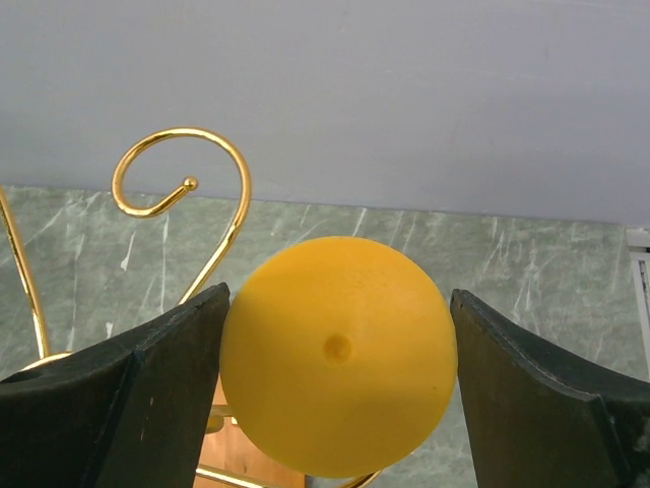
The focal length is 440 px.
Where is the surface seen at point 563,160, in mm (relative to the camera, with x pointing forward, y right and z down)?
(417, 235, -83)

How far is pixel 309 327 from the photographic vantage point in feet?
0.423

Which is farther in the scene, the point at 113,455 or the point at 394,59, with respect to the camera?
the point at 394,59

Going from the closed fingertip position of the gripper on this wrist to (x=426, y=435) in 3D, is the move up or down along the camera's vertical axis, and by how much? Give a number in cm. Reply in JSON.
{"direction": "down", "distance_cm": 3.7}

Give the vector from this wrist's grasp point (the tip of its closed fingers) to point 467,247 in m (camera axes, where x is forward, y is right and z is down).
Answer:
(0.370, 0.167, -0.014)

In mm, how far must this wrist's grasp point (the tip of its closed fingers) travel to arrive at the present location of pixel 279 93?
269

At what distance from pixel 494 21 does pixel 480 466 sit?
27.6cm

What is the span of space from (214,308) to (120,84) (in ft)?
1.067

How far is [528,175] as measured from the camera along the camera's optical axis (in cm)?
44.6

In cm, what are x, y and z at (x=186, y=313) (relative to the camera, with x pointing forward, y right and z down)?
(11.7, -3.6, 1.8)

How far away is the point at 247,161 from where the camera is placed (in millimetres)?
474

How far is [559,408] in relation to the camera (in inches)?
2.60

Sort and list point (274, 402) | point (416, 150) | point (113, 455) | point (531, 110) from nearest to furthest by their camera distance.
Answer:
point (113, 455)
point (274, 402)
point (531, 110)
point (416, 150)

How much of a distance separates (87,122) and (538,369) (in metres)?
0.470

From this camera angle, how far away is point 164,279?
52.0 centimetres

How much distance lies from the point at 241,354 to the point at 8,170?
549 mm

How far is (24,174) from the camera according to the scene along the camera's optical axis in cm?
54.3

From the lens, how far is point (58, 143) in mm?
479

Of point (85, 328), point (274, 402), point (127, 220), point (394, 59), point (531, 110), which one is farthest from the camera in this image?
point (127, 220)

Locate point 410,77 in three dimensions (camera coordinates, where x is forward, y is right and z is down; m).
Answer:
(0.340, 0.068, -0.130)

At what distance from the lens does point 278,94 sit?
374 mm

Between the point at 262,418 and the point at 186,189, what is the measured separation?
3.70 inches

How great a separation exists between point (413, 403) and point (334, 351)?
0.089ft

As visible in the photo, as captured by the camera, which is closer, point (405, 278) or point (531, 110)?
point (405, 278)

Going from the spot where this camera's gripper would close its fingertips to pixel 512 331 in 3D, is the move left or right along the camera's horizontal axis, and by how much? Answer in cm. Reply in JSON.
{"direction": "right", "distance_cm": 3.9}

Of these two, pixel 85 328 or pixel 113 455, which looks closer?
pixel 113 455

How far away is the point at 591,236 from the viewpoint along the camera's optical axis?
1.702ft
